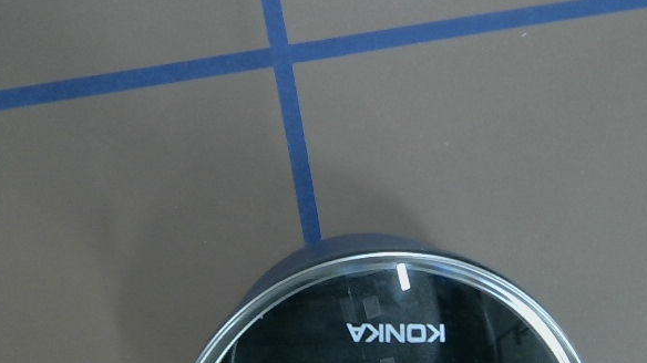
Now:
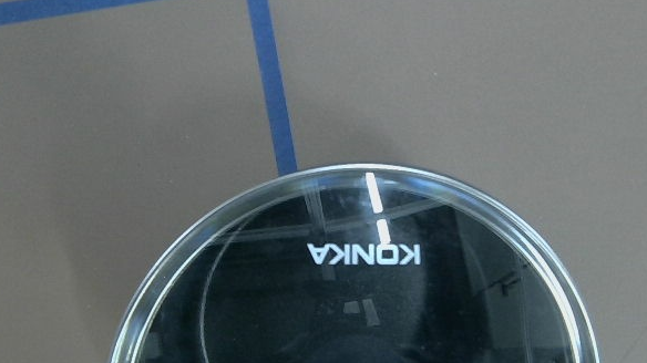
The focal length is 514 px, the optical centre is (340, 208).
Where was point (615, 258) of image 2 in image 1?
[611, 309]
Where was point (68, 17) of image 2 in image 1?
[113, 94]
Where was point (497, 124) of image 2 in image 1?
[503, 189]
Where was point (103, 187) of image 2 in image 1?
[143, 248]
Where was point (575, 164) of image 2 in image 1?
[574, 224]
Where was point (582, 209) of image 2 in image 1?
[580, 265]
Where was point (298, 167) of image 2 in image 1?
[322, 233]
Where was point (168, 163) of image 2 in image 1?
[203, 226]
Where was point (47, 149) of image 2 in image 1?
[92, 214]
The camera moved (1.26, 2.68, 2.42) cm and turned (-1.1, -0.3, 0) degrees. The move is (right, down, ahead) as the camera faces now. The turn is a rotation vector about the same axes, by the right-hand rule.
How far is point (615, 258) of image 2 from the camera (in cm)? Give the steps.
In image 1: (611, 309)
Lens distortion: small
Without the rotation = (611, 309) rotated by (1.1, 0.3, 0) degrees = (613, 299)
Shift in y = 299 - 258 = 41 px
Pixels from centre = 299 - 208 = 91 px
Depth = (focal length × move down - pixels from centre × move ahead) / shift = (514 × 2.68 - 91 × 2.42) / 41 = (1377.52 - 220.22) / 41 = 1157.3 / 41 = 28.2 cm
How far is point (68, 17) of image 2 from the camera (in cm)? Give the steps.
In image 1: (113, 94)
Lens distortion: small
Without the rotation = (113, 94) rotated by (1.1, 0.3, 0) degrees = (115, 84)
Shift in y = 84 - 17 = 67 px
Pixels from centre = 84 - 208 = -124 px
Depth = (focal length × move down - pixels from centre × move ahead) / shift = (514 × 2.68 - (-124) × 2.42) / 67 = (1377.52 - (-300.08)) / 67 = 1677.6 / 67 = 25.0 cm
